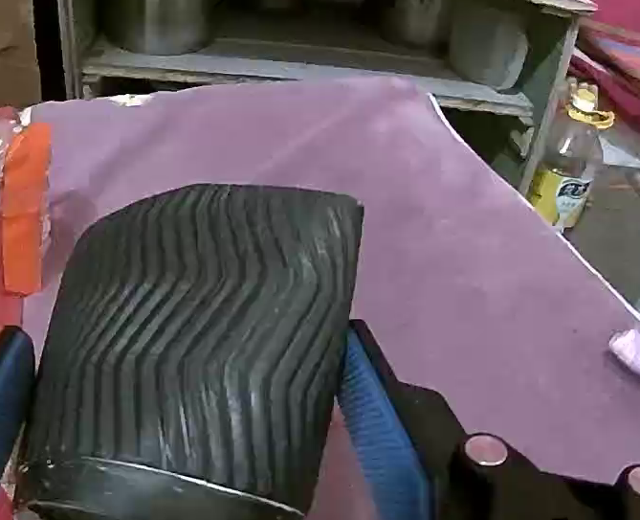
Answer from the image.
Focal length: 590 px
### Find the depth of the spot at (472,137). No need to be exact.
about 1.09 m

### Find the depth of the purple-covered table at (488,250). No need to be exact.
about 0.35 m

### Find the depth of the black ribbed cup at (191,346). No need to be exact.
about 0.10 m

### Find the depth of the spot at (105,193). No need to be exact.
about 0.33 m

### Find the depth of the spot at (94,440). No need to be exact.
about 0.09 m

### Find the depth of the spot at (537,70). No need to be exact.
about 0.86 m

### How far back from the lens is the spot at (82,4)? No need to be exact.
about 0.71 m

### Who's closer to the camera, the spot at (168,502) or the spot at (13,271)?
the spot at (168,502)

